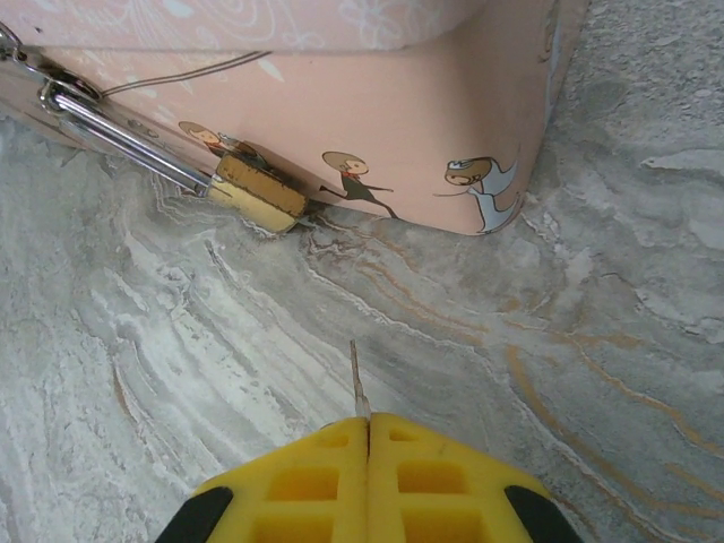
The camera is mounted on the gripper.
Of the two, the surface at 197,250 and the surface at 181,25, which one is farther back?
surface at 197,250
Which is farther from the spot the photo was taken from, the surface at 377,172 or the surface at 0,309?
surface at 0,309
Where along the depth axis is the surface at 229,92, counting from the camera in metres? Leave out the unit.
0.094
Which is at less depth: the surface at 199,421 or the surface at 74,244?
surface at 199,421
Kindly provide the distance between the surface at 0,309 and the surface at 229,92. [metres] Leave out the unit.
0.175
